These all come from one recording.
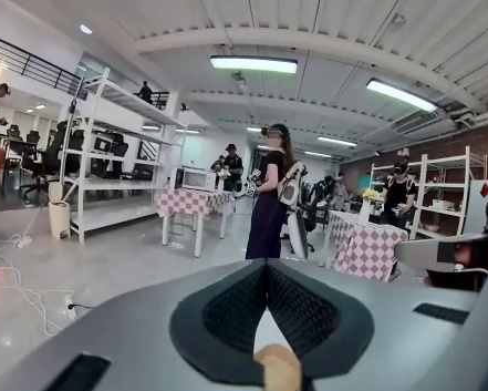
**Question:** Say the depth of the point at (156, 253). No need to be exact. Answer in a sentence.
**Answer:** From the viewpoint of this photo, the point at (156, 253) is 185 centimetres away.

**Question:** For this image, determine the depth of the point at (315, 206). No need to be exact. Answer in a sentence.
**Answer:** The range from the camera to the point at (315, 206) is 246 centimetres.

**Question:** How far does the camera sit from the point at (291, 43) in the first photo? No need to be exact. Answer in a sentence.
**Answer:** The distance from the camera to the point at (291, 43) in the first photo is 142 centimetres.

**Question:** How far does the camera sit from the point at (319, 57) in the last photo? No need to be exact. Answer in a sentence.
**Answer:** The camera depth at the point at (319, 57) in the last photo is 174 centimetres.

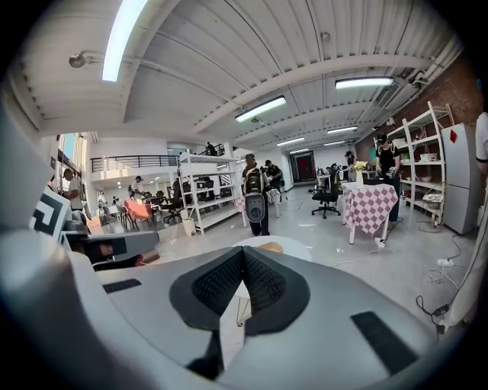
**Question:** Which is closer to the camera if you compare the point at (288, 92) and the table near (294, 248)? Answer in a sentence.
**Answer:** In this photo, of the point at (288, 92) and the table near (294, 248), the one closer to the camera is the table near (294, 248).

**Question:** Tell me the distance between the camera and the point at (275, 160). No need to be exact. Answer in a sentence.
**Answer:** The distance from the camera to the point at (275, 160) comes out to 546 centimetres.

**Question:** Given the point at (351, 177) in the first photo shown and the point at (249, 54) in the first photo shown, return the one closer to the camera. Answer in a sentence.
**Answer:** Comparing the point at (351, 177) in the first photo shown with the point at (249, 54) in the first photo shown, the nearer to the camera is the point at (249, 54) in the first photo shown.

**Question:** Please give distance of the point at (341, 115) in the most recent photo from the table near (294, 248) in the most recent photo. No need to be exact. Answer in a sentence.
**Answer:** A straight line from the point at (341, 115) in the most recent photo to the table near (294, 248) in the most recent photo would be 487 centimetres long.

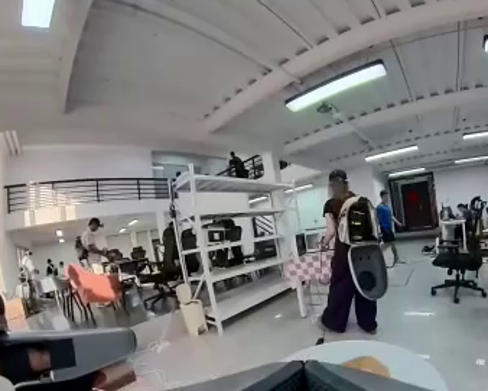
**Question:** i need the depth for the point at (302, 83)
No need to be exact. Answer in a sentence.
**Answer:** Seen from the camera, the point at (302, 83) lies at a depth of 253 centimetres.

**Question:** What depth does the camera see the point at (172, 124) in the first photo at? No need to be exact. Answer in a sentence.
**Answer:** The z-distance from the camera to the point at (172, 124) in the first photo is 321 centimetres.

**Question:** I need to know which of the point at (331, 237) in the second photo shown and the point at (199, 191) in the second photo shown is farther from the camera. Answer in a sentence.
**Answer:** Between the point at (331, 237) in the second photo shown and the point at (199, 191) in the second photo shown, the more distant from the lens is the point at (199, 191) in the second photo shown.

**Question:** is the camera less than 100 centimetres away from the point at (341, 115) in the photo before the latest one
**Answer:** No.

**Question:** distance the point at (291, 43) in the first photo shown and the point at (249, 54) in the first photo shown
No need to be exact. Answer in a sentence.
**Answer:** In the real scene, the point at (291, 43) in the first photo shown and the point at (249, 54) in the first photo shown are separated by 87 centimetres, point to point.

